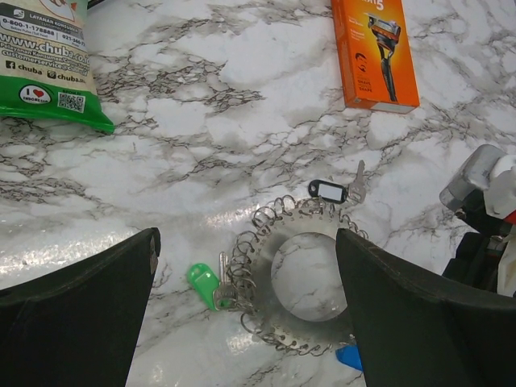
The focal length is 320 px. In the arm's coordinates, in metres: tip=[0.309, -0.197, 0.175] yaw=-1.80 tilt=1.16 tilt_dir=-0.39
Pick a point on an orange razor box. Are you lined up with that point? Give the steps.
Orange razor box: pixel (375, 52)
Going straight down, the gripper lands at: (194, 259)
Offset right in the picture ≈ 0.209 m
Offset up in the picture ≈ 0.261 m
Picture right, in the arm's axes = (cos(yaw), sin(yaw)) = (cos(-1.80), sin(-1.80)) = (-0.227, -0.974)
Picture up, in the arm's axes = (-sin(yaw), cos(yaw)) = (0.974, -0.227)
Move = offset right * picture right + offset up * picture up = 0.209 * (-0.227, -0.974) + 0.261 * (0.974, -0.227) = (0.207, -0.263) m
New position = tip + move = (0.309, -0.197) + (0.207, -0.263) = (0.516, -0.460) m
Distance to move = sqrt(0.207^2 + (-0.263)^2) = 0.335 m
Lined up (within 0.02 m)? 0.335 >= 0.02, so no
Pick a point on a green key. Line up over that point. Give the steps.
Green key: pixel (201, 284)
Going straight down, the gripper lands at: (194, 259)
Offset right in the picture ≈ 0.006 m
Offset up in the picture ≈ -0.022 m
Picture right, in the arm's axes = (cos(yaw), sin(yaw)) = (cos(-1.80), sin(-1.80)) = (-0.227, -0.974)
Picture up, in the arm's axes = (-sin(yaw), cos(yaw)) = (0.974, -0.227)
Move = offset right * picture right + offset up * picture up = 0.006 * (-0.227, -0.974) + (-0.022) * (0.974, -0.227) = (-0.023, -0.001) m
New position = tip + move = (0.309, -0.197) + (-0.023, -0.001) = (0.286, -0.198) m
Distance to move = sqrt((-0.023)^2 + (-0.001)^2) = 0.023 m
Lined up before moving (within 0.02 m)? 0.023 >= 0.02, so no
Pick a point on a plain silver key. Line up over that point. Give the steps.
Plain silver key: pixel (356, 181)
Going straight down, the gripper lands at: (194, 259)
Offset right in the picture ≈ 0.185 m
Offset up in the picture ≈ 0.093 m
Picture right, in the arm's axes = (cos(yaw), sin(yaw)) = (cos(-1.80), sin(-1.80)) = (-0.227, -0.974)
Picture up, in the arm's axes = (-sin(yaw), cos(yaw)) = (0.974, -0.227)
Move = offset right * picture right + offset up * picture up = 0.185 * (-0.227, -0.974) + 0.093 * (0.974, -0.227) = (0.049, -0.201) m
New position = tip + move = (0.309, -0.197) + (0.049, -0.201) = (0.358, -0.398) m
Distance to move = sqrt(0.049^2 + (-0.201)^2) = 0.207 m
Lined up before moving (within 0.02 m)? 0.207 >= 0.02, so no
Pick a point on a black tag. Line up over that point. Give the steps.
Black tag: pixel (326, 191)
Going straight down, the gripper lands at: (194, 259)
Offset right in the picture ≈ 0.142 m
Offset up in the picture ≈ 0.077 m
Picture right, in the arm's axes = (cos(yaw), sin(yaw)) = (cos(-1.80), sin(-1.80)) = (-0.227, -0.974)
Picture up, in the arm's axes = (-sin(yaw), cos(yaw)) = (0.974, -0.227)
Move = offset right * picture right + offset up * picture up = 0.142 * (-0.227, -0.974) + 0.077 * (0.974, -0.227) = (0.043, -0.156) m
New position = tip + move = (0.309, -0.197) + (0.043, -0.156) = (0.352, -0.353) m
Distance to move = sqrt(0.043^2 + (-0.156)^2) = 0.162 m
Lined up before moving (within 0.02 m)? 0.162 >= 0.02, so no
